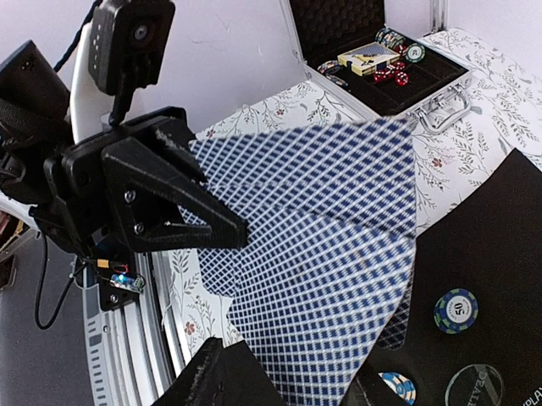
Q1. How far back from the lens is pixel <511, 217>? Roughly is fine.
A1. Pixel <511, 217> sits 0.25 m from the camera.

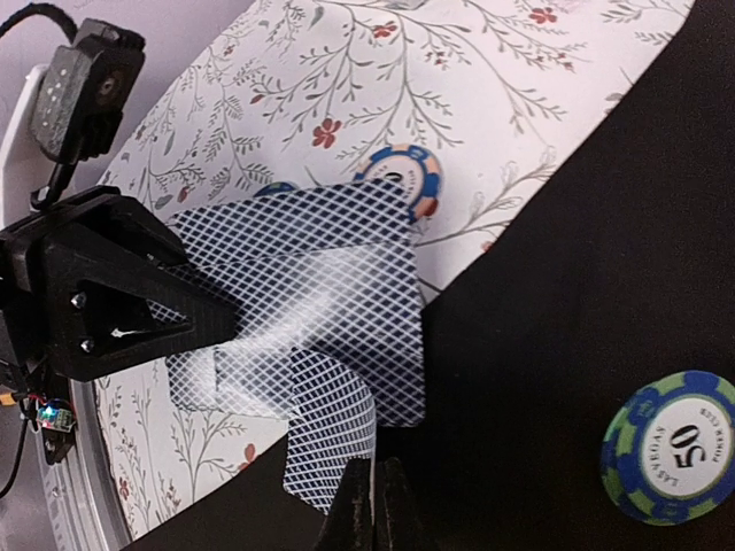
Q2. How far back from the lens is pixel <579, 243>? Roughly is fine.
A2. Pixel <579, 243> sits 0.12 m from the camera.

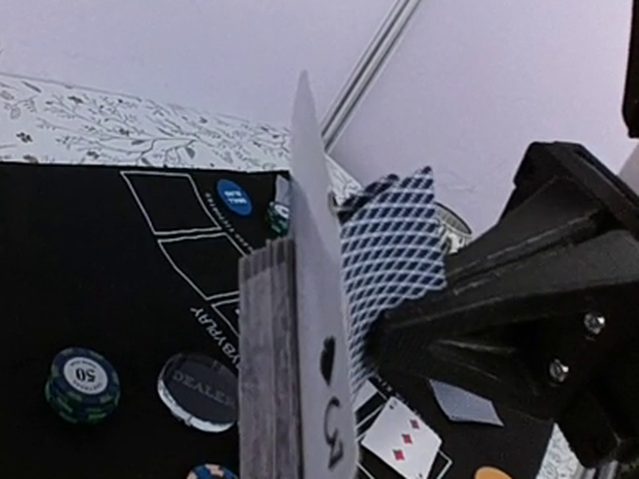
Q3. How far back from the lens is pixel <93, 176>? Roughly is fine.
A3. Pixel <93, 176> sits 0.45 m from the camera.

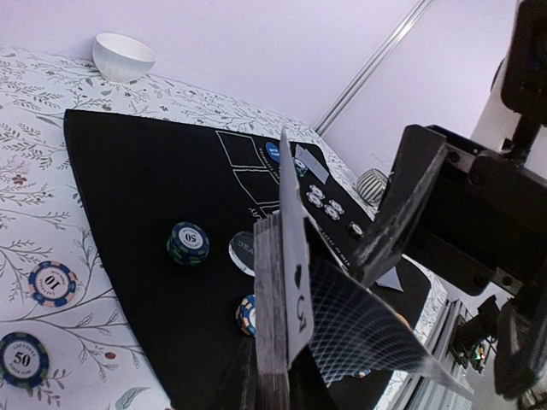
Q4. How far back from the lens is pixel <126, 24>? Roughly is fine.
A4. Pixel <126, 24> sits 0.43 m from the camera.

